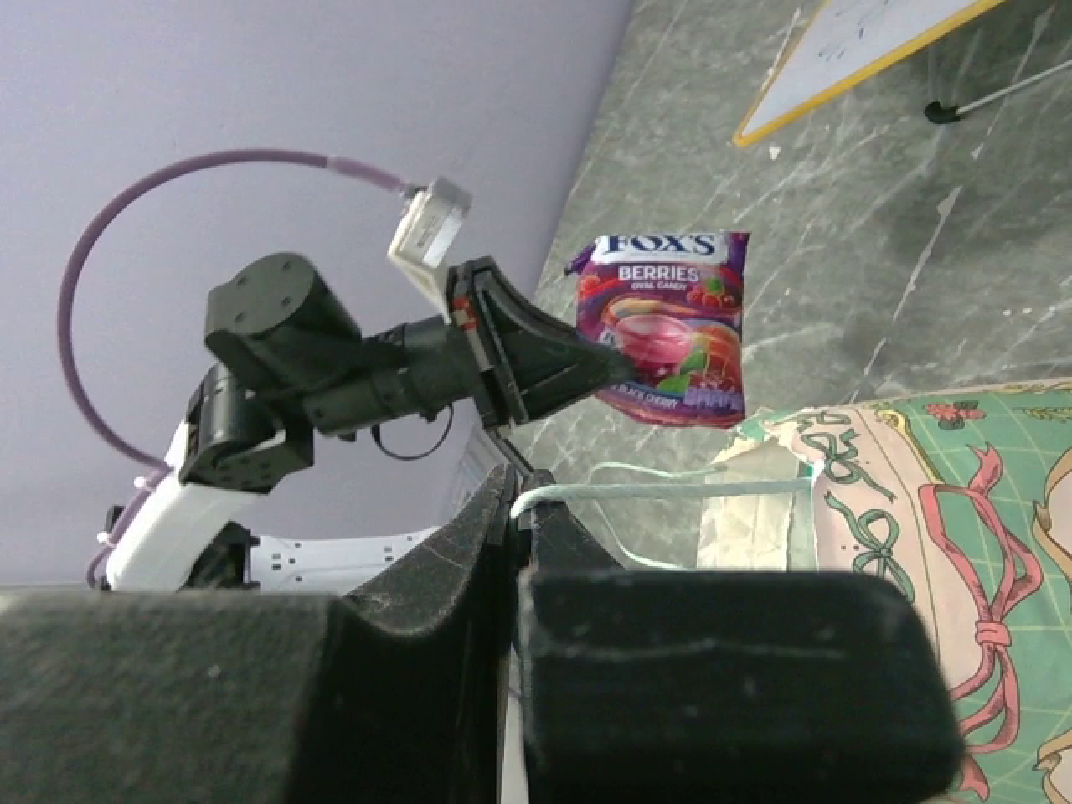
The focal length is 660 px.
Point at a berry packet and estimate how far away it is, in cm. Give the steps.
Pixel: (660, 297)
Edge pixels: (654, 423), (657, 235)
Apparent size = √((657 − 654)² + (423 − 235)²) = 188 px
Physical size ≈ 12.6 cm
Distance from the camera = focal length × physical size ÷ apparent size = 660 × 12.6 ÷ 188 = 44.2 cm
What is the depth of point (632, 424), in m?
0.70
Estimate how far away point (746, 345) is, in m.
0.59
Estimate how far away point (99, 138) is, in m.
0.65
